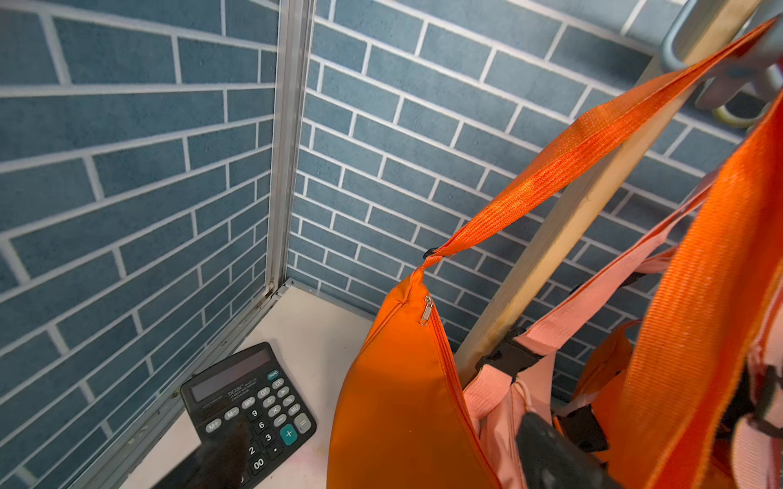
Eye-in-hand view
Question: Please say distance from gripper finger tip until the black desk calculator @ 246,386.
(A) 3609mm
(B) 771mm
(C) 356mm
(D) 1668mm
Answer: (C) 356mm

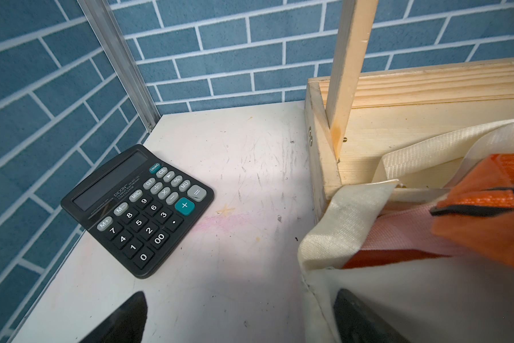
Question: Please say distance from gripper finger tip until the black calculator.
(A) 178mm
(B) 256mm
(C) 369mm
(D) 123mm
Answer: (A) 178mm

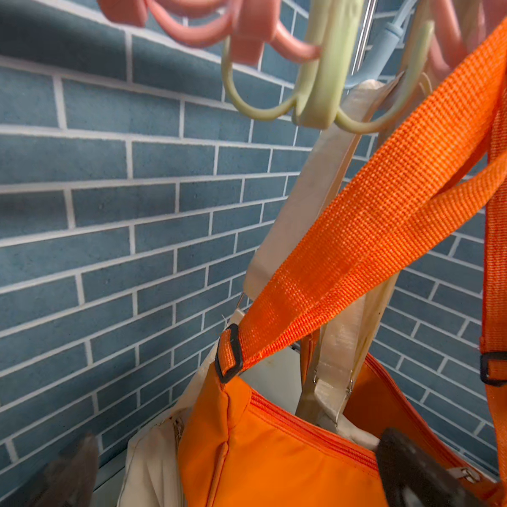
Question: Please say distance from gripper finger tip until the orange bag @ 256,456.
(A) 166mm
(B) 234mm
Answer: (A) 166mm

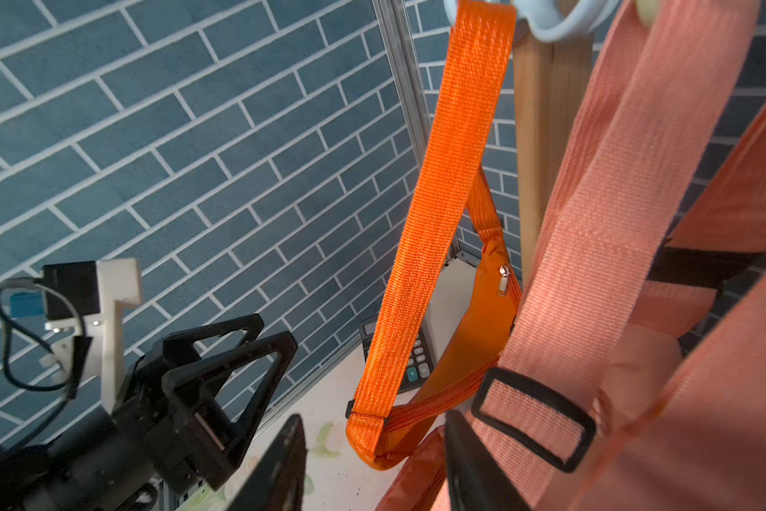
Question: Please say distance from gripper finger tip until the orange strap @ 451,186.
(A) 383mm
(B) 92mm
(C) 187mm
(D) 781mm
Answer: (B) 92mm

